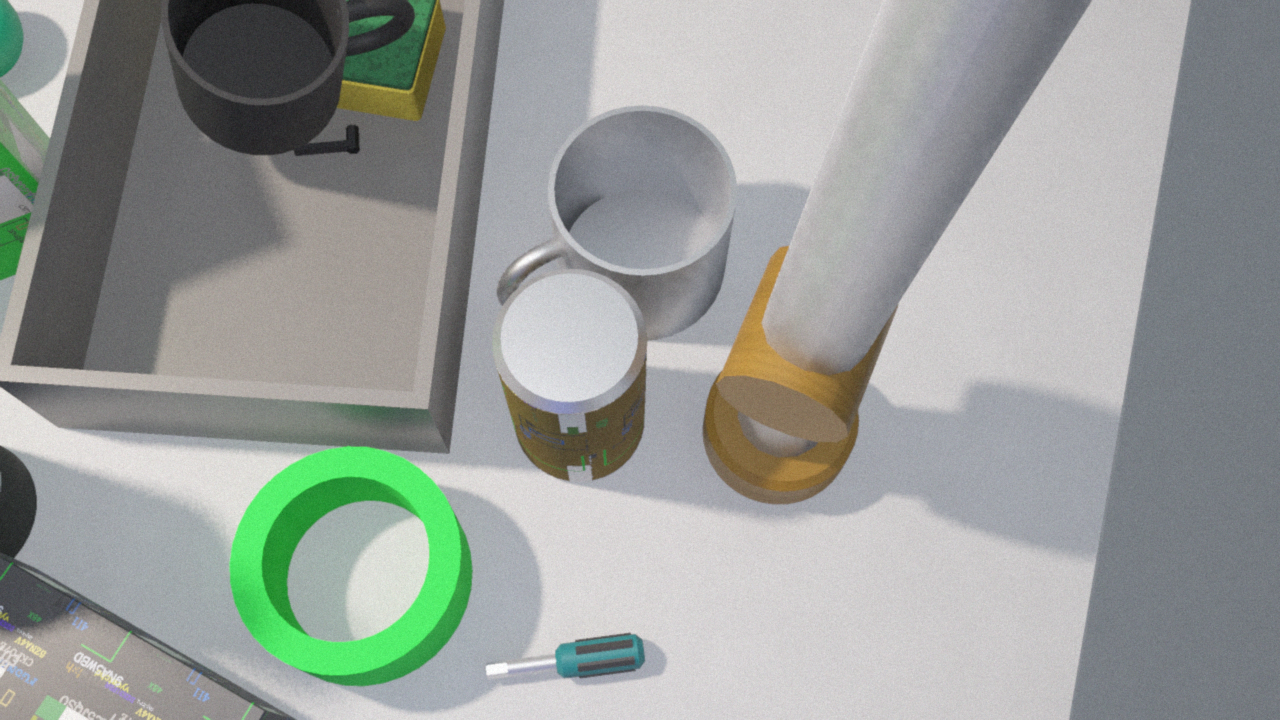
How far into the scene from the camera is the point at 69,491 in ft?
2.15

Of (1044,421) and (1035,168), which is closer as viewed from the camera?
(1044,421)

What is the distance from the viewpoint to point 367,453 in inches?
24.13

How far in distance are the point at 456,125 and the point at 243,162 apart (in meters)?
0.15

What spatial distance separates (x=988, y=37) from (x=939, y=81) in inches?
0.90

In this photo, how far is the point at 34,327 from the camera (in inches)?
24.36

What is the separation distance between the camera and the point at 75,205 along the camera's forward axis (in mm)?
653

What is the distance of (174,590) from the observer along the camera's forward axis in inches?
25.15

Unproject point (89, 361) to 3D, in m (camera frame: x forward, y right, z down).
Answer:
(0.675, -0.283, 0.001)

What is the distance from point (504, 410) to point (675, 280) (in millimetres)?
120

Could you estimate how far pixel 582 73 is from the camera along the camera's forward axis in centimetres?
73.8

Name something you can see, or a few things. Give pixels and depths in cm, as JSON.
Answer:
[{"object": "screwdriver", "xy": [578, 659], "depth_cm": 61.2}, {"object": "can", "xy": [573, 372], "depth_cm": 54.9}]

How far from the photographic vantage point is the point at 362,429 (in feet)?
2.07

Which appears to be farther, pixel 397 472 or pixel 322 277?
pixel 322 277

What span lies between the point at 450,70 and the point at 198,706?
1.199 ft

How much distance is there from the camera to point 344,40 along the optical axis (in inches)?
23.90

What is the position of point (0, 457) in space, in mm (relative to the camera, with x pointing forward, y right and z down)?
(625, -305, 47)

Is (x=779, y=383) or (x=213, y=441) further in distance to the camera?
(x=213, y=441)
